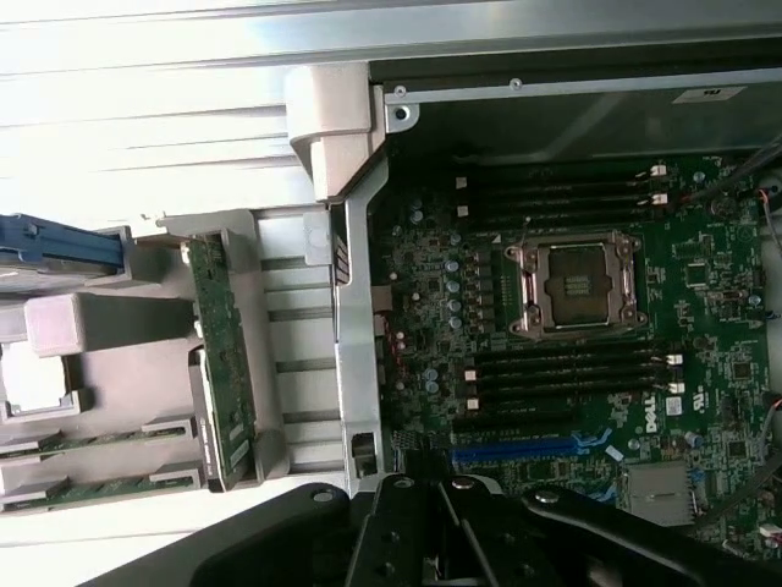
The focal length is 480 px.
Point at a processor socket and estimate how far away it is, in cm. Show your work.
Location: (577, 280)
Endpoints: (519, 290), (633, 281)
Apparent size = √((633 - 519)² + (290 - 281)²) = 114 px
Real size ≈ 8.5 cm
Distance = focal length × real size / apparent size = 480 × 8.5 / 114 = 35.8 cm
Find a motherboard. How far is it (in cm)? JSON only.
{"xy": [571, 312], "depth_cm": 35.2}
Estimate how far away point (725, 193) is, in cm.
35.1
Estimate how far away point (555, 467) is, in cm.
35.5
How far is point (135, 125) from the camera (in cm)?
37.2
